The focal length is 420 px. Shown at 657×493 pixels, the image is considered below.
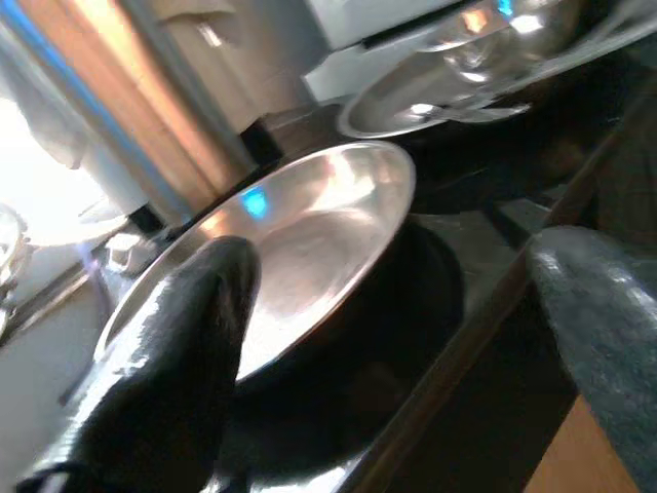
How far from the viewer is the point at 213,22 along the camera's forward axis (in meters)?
0.44

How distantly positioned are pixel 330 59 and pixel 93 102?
288 mm

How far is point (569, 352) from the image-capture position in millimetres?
81

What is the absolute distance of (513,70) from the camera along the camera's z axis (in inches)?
10.31

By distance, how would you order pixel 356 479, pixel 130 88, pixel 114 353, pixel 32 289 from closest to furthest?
pixel 114 353
pixel 356 479
pixel 130 88
pixel 32 289

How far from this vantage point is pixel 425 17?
40.0cm

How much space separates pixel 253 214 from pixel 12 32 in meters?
0.22

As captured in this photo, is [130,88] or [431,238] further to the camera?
[130,88]

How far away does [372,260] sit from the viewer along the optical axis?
0.439 ft

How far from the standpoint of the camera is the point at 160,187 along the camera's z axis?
1.136 ft

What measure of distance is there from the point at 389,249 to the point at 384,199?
0.07 m

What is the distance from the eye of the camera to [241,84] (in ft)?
1.59

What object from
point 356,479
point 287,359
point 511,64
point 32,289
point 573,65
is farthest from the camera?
point 32,289

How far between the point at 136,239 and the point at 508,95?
0.32 m

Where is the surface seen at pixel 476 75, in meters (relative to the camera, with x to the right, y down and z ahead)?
(0.101, -0.110, 0.273)

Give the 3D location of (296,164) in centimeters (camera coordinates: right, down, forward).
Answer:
(-2.1, -4.6, 25.9)

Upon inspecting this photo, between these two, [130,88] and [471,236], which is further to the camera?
[130,88]

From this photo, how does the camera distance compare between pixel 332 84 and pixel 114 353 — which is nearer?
pixel 114 353

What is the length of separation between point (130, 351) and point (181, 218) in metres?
0.33

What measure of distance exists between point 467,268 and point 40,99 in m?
0.39

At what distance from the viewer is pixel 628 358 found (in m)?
0.07

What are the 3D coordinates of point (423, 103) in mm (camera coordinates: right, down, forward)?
(68, -96, 288)

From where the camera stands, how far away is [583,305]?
76 mm
